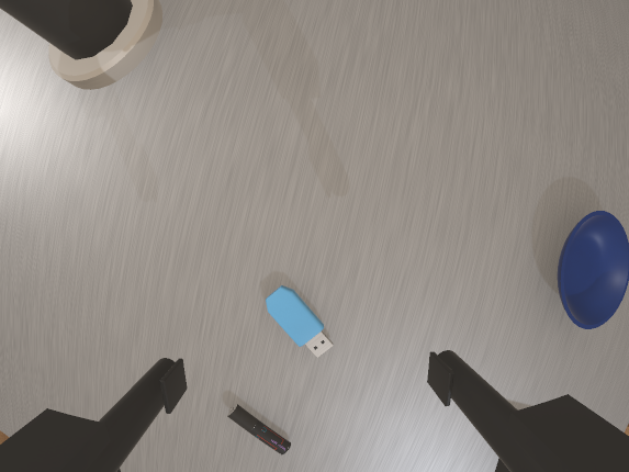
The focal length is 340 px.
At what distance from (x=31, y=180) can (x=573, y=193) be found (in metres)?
0.394

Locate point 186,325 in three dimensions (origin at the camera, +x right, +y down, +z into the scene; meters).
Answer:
(-0.077, 0.055, 0.191)

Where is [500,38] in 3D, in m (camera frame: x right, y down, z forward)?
(0.135, -0.140, 0.191)

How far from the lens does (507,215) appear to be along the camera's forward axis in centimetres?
19.4

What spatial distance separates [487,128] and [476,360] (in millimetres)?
150

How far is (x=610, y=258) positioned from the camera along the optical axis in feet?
0.616

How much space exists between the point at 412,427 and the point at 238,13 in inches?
11.69

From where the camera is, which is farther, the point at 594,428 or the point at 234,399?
the point at 234,399

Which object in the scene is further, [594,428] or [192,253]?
[192,253]

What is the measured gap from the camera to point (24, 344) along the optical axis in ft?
0.619

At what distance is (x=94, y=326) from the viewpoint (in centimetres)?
19.0

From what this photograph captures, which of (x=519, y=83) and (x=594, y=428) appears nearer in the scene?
(x=594, y=428)

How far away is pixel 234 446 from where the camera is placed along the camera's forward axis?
194mm

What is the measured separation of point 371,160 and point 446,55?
92 millimetres

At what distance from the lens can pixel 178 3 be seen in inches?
7.29

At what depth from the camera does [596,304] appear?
0.187m

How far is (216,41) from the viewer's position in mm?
187
